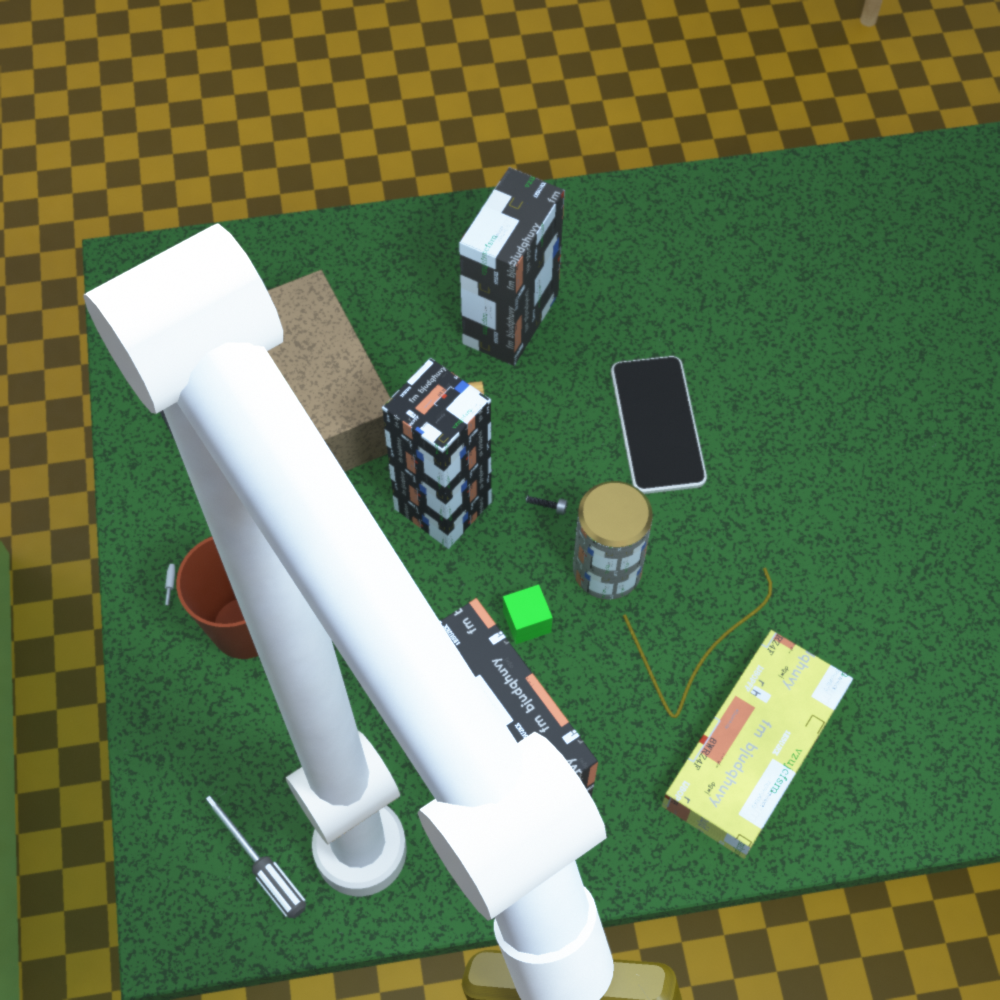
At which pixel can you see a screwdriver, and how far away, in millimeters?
(266,870), 1362 millimeters

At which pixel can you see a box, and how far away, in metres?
[511, 265], 1.470 metres

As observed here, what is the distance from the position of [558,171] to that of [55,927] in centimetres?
141.4

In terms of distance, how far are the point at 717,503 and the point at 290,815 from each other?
50.5 cm

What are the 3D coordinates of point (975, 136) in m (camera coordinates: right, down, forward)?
(0.528, -0.404, 1.762)

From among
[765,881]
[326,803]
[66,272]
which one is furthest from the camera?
[66,272]

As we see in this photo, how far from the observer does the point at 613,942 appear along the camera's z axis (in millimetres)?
2054

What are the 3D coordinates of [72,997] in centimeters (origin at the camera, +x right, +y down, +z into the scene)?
(-54.4, 63.3, 202.0)

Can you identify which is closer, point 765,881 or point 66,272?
point 765,881

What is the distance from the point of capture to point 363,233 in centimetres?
169.8

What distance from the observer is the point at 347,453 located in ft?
5.04

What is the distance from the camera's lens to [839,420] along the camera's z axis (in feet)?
5.22

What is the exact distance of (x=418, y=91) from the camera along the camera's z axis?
271.6 cm

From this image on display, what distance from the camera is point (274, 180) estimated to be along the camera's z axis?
2627 millimetres

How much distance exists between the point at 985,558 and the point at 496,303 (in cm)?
53.0

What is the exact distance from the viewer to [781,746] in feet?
4.57

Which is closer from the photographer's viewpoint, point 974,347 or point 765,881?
point 765,881

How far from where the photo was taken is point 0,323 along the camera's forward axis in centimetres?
249.4

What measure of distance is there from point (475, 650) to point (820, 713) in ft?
1.14
